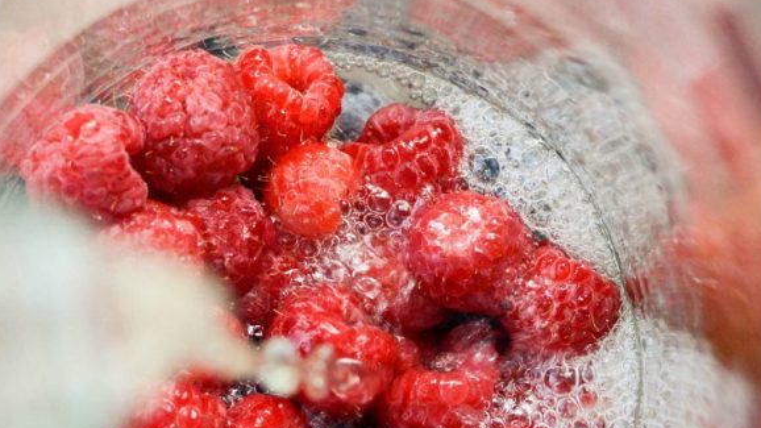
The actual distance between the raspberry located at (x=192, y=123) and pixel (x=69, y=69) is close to 31 millimetres.
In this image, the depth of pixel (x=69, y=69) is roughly 493 millimetres.
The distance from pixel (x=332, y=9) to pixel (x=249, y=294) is 55 millimetres.
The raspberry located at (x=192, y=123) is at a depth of 473 millimetres.
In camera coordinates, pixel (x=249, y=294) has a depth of 483 millimetres.
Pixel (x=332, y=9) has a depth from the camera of 507 millimetres.
